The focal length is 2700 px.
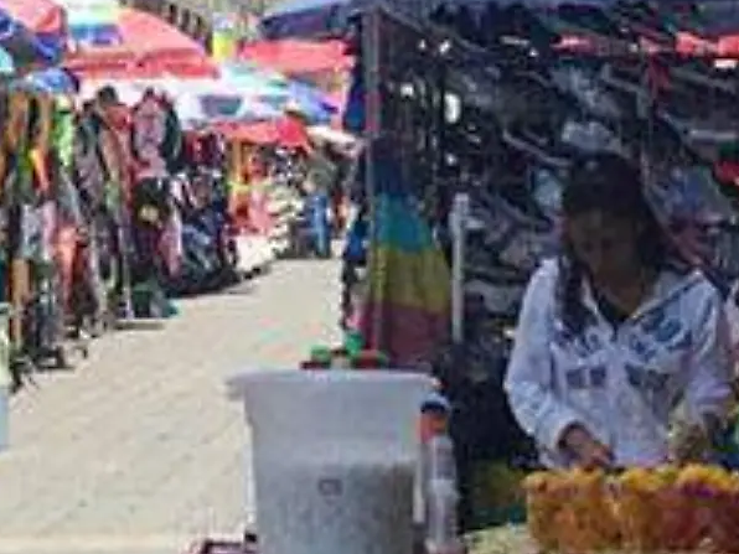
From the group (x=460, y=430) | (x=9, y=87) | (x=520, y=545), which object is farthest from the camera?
(x=9, y=87)

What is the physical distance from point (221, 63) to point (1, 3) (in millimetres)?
10836

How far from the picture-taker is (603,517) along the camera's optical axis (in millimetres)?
5694

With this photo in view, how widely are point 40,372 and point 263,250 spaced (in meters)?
17.5

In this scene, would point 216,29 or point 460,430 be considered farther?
point 216,29

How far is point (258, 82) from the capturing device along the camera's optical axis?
31414 millimetres

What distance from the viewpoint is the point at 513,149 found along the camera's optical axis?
8.57 m

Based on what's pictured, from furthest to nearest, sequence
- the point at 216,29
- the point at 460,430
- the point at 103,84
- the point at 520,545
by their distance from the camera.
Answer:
the point at 216,29, the point at 103,84, the point at 460,430, the point at 520,545

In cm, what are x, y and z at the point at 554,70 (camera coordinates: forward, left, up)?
(857, -58, 65)

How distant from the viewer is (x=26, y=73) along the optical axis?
16.5 m

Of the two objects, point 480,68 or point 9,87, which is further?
point 9,87

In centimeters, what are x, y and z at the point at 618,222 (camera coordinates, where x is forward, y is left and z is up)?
(664, -60, 13)

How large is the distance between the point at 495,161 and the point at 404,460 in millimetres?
2775

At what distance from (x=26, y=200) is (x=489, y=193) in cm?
1190

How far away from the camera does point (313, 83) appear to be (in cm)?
4025

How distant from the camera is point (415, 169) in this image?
859 cm

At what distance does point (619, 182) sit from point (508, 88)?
6.54 feet

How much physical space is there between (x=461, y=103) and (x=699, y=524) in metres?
3.12

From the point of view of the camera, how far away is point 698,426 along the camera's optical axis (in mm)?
6400

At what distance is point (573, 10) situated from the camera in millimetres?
8735

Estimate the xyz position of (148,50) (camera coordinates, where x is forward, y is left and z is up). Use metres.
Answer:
(21.18, 1.73, 1.78)

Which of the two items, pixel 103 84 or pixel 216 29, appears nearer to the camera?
pixel 103 84

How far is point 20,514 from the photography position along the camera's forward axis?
12.9 m
